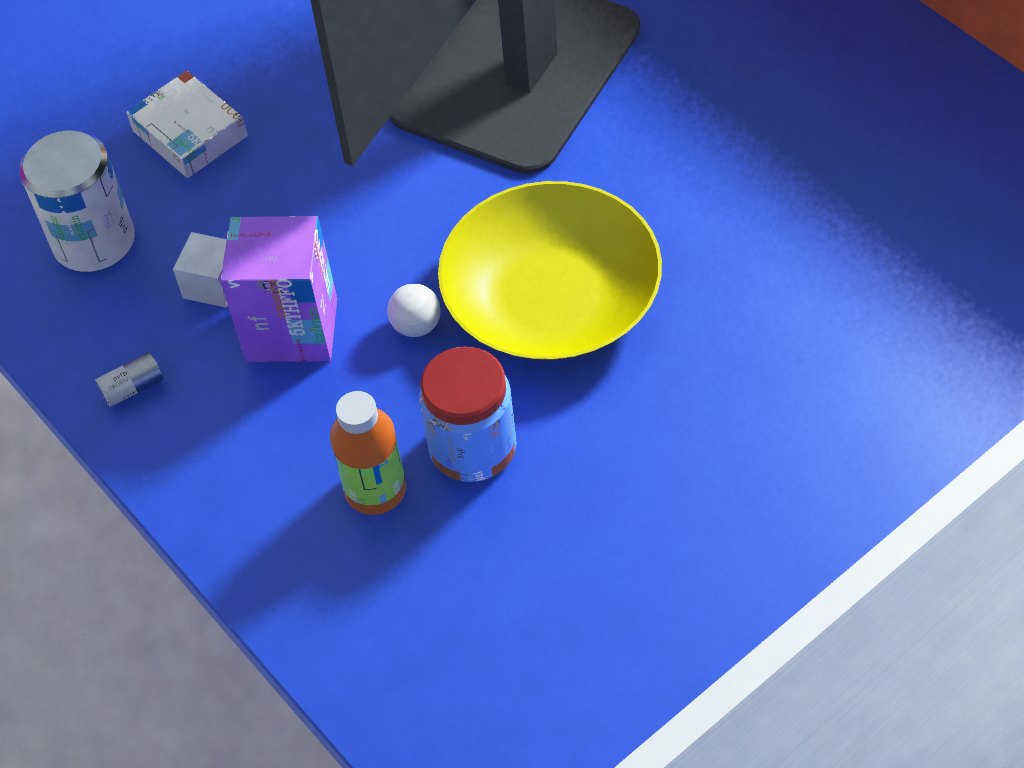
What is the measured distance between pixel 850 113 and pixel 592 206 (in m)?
0.264

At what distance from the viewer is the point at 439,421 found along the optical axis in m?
1.444

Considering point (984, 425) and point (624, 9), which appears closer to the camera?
point (984, 425)

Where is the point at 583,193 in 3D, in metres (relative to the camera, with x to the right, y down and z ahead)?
(0.062, -0.164, 1.622)

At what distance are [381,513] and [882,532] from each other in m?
0.392

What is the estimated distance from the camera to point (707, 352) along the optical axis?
61.52 inches

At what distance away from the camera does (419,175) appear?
169.0 centimetres

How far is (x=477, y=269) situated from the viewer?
1.610 metres

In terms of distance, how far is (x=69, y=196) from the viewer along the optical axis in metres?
1.564

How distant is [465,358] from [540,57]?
385mm

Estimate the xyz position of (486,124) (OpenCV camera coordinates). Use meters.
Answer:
(-0.023, -0.235, 1.706)

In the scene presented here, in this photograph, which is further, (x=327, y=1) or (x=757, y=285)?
(x=757, y=285)

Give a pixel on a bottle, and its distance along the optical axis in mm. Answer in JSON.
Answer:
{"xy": [367, 455], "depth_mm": 1427}

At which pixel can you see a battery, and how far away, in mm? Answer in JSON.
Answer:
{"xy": [129, 379], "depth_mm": 1556}

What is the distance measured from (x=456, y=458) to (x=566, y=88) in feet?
1.390

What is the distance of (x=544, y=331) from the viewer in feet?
5.184

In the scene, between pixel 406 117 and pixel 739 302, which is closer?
pixel 739 302

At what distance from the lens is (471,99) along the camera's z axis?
5.657ft

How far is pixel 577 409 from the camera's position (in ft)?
5.050
